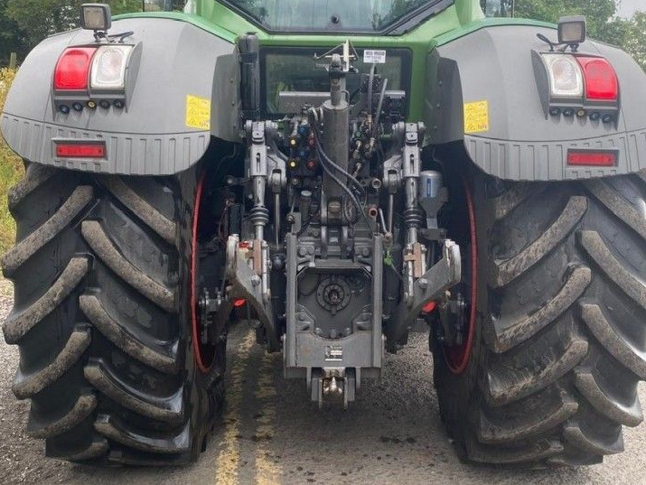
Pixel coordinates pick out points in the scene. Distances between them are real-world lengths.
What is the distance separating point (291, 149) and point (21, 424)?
2.16m

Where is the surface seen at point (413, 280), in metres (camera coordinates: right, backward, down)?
(0.38, -3.11, 0.16)

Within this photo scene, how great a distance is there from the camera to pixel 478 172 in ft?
10.6

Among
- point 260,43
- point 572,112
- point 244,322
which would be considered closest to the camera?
point 572,112

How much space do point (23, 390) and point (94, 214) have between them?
770mm

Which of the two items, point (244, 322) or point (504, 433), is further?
point (244, 322)

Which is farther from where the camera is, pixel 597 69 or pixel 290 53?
pixel 290 53

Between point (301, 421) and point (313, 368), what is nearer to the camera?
point (313, 368)

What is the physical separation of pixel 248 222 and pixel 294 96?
0.65 metres

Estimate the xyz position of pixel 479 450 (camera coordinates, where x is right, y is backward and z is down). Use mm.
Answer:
(706, -3378, 938)

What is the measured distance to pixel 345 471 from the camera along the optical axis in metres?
3.52

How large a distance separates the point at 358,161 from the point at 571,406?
140 cm

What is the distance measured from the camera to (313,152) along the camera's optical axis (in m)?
3.36

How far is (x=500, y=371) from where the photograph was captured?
3.12 m

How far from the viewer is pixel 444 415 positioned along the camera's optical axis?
3929 millimetres

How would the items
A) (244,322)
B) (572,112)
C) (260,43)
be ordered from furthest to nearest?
(244,322), (260,43), (572,112)

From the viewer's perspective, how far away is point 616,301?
301 cm

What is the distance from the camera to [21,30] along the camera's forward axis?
78.6 ft

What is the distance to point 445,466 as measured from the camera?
358 centimetres

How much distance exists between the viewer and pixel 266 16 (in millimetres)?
3891

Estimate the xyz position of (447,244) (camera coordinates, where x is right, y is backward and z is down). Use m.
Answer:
(0.49, -2.93, 0.01)

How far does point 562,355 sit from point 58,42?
8.07 feet

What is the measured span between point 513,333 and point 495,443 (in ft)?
1.84
